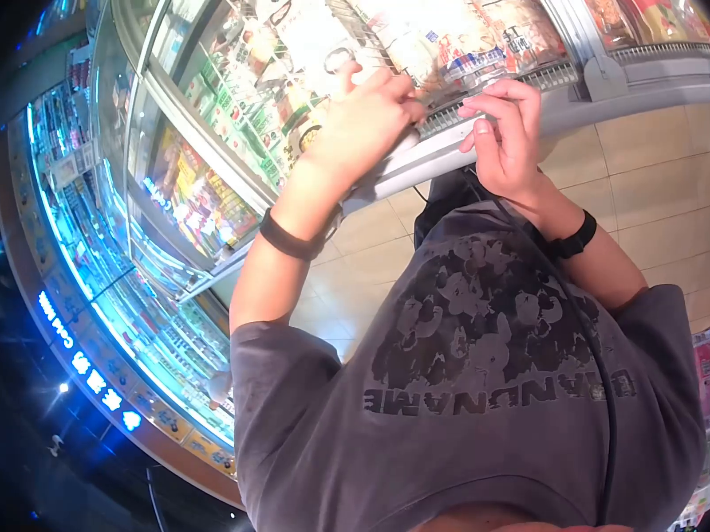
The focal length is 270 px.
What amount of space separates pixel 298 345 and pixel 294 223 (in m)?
0.138

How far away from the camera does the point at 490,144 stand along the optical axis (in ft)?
0.708

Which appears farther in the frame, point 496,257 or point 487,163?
point 496,257

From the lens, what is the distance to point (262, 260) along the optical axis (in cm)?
29.0

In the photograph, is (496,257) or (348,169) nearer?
(348,169)

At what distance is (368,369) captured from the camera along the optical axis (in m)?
0.243

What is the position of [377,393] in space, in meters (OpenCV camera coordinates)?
(0.018, 0.110, 0.218)

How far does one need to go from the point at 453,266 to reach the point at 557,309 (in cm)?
14.5

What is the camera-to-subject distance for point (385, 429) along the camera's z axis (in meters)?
0.186

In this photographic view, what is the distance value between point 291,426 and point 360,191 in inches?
14.08

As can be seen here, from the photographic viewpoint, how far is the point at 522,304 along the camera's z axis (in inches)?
9.37

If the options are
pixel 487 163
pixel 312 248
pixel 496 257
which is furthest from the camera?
pixel 496 257

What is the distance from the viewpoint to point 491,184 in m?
0.250

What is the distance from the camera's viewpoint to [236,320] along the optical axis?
319 millimetres

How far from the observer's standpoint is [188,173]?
1198mm

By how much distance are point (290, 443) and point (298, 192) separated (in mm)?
244

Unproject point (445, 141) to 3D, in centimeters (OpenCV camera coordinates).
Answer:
(11.9, -16.9, 32.5)

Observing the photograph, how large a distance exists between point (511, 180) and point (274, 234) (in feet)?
0.831

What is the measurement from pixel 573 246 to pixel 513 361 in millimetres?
167

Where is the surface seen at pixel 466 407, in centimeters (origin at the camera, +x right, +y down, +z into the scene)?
(8.3, 10.8, 17.4)

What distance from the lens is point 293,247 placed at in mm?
286

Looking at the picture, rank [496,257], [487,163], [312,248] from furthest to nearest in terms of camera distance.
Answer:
[496,257] > [312,248] > [487,163]
